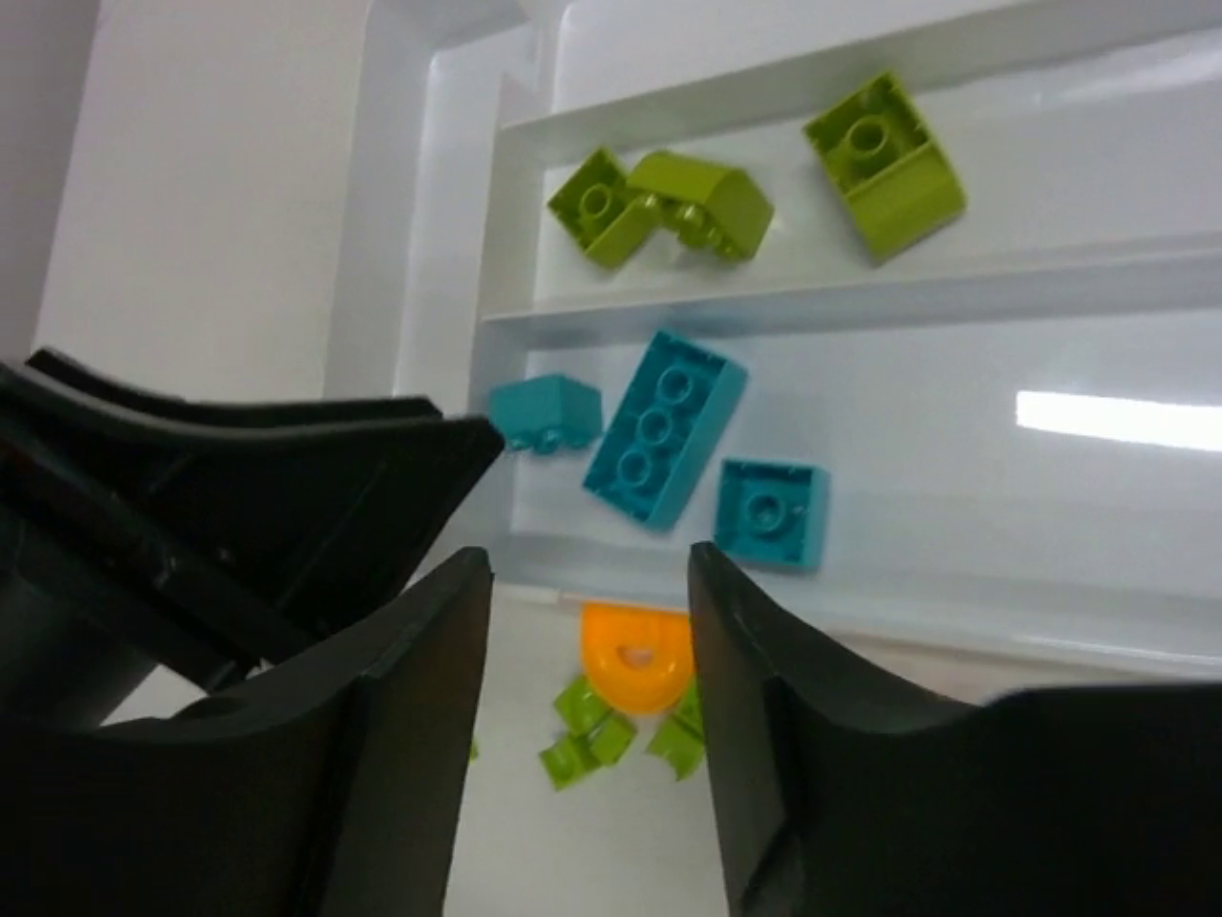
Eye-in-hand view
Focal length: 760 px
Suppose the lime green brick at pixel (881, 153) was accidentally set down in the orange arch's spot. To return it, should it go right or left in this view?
right

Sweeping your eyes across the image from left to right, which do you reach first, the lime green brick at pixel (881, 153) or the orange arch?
the orange arch

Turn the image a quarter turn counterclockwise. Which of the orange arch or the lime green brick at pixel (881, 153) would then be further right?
the orange arch

